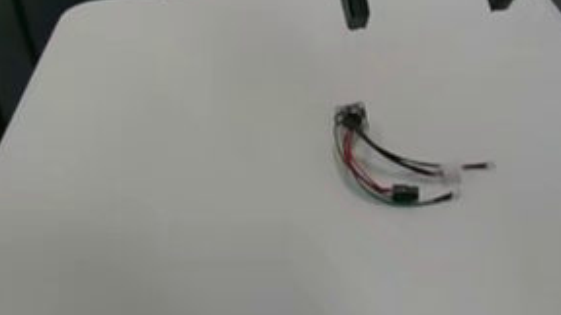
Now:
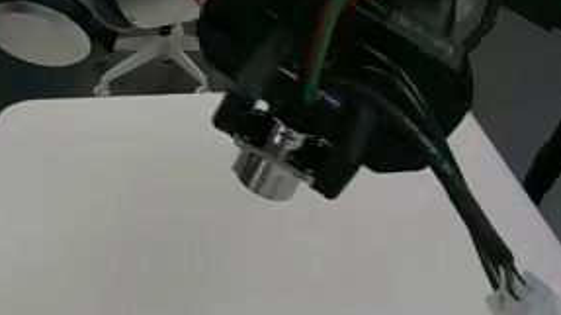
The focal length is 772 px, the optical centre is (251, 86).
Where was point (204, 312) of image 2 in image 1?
[270, 185]
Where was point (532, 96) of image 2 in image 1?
out of view
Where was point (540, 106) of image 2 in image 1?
out of view
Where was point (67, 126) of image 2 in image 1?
[125, 23]
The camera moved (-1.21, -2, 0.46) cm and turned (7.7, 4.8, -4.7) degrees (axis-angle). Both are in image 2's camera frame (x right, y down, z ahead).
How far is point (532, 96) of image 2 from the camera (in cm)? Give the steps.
Same point in image 1: out of view, so can't triangulate
Depth: about 318.9 cm
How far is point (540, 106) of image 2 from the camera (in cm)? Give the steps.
Same point in image 1: out of view, so can't triangulate
Depth: about 308.6 cm
